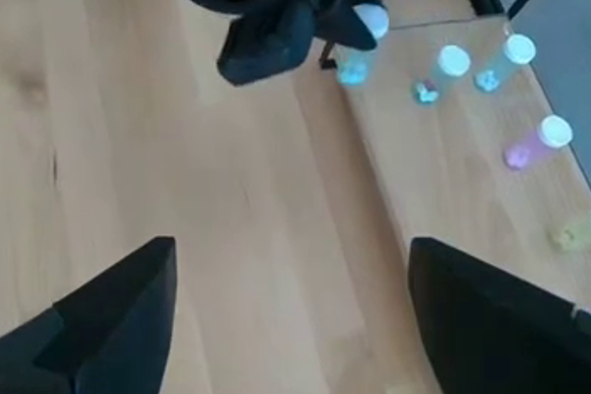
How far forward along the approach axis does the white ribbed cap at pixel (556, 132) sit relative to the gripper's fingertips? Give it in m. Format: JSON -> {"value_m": 0.332}
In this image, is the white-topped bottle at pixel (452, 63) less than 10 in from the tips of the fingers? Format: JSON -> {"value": false}
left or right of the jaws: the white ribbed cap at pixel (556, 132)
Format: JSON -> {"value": "right"}
